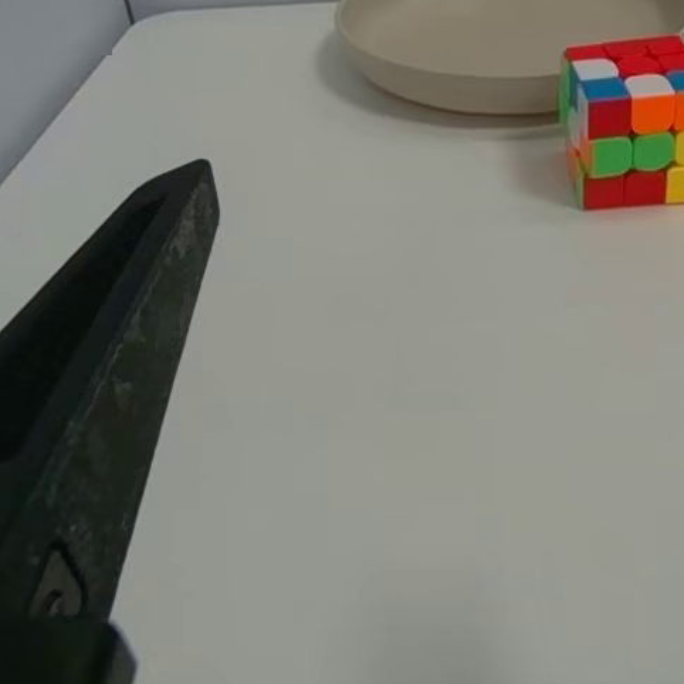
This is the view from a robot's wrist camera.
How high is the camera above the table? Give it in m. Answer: about 0.233 m
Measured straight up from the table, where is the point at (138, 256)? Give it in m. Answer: about 0.175 m
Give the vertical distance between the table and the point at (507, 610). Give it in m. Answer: about 0.000 m
